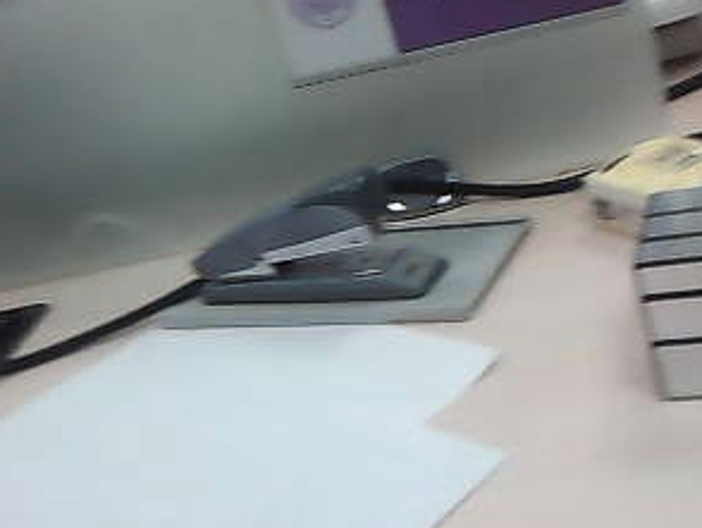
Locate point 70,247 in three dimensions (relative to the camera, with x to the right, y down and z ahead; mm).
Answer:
(-174, -10, 690)

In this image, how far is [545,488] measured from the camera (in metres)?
0.36

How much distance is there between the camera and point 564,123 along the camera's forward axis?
58.4cm

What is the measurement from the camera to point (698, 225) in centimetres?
37.2

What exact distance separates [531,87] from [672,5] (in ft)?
0.46

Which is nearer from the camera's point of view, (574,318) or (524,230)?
(574,318)

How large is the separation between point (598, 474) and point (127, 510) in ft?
0.62

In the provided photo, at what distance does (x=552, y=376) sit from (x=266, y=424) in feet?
0.40

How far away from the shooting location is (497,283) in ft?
1.66

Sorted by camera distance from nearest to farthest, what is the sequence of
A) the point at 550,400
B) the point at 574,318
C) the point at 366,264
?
the point at 550,400 < the point at 574,318 < the point at 366,264

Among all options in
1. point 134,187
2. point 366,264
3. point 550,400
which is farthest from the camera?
point 134,187

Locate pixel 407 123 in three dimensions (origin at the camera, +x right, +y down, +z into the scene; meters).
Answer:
(0.031, -0.077, 0.600)

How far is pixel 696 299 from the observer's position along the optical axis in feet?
1.18

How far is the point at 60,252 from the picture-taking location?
0.69 m

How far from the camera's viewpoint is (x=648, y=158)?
1.658 feet

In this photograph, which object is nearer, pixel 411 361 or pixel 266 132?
pixel 411 361

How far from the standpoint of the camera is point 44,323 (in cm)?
64.0

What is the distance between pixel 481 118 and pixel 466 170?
0.03m

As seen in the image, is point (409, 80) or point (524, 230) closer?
point (524, 230)

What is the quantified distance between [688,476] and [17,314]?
429 millimetres

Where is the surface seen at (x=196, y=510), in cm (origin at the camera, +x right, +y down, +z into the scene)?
(-5.9, 9.4, 41.6)

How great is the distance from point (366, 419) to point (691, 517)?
0.486ft

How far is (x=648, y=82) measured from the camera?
1.852 feet
